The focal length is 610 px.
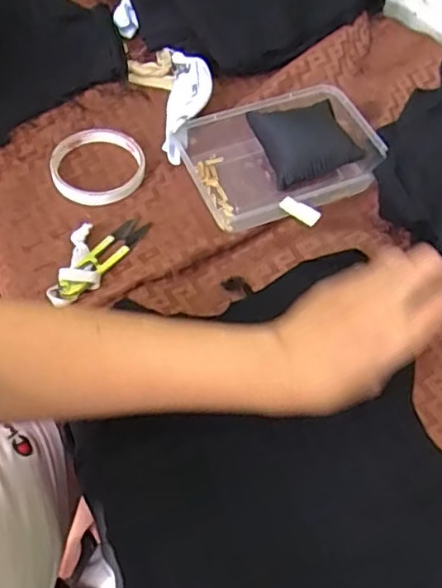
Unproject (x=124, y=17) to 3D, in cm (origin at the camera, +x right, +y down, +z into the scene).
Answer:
(-10.6, -30.4, 65.6)

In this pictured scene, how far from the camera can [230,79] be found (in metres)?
0.637

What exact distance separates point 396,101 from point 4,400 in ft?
1.586

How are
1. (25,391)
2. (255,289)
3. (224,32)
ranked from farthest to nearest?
(224,32) → (255,289) → (25,391)

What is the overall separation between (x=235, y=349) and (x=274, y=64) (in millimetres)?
381

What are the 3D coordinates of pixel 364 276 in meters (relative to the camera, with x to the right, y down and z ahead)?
(0.099, -0.012, 0.427)

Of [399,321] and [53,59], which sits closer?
[399,321]

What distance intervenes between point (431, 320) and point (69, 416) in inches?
9.42

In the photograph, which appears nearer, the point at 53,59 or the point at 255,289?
the point at 255,289

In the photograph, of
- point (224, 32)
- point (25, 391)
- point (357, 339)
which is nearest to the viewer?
point (25, 391)

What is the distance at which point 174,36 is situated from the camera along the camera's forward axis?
62.7 cm

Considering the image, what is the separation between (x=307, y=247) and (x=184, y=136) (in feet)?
0.500

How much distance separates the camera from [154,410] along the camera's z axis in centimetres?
37.2

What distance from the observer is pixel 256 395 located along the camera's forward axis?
0.383 m

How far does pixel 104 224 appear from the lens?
0.520 m

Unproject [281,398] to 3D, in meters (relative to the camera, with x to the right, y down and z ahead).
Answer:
(0.037, 0.065, 0.389)

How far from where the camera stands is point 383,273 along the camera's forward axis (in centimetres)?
42.1

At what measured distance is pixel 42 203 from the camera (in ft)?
1.749

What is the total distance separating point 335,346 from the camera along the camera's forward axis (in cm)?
39.7

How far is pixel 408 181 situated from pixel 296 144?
0.105 meters

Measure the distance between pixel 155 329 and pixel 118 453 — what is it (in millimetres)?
133

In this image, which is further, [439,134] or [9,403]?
[439,134]

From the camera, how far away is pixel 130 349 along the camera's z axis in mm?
352
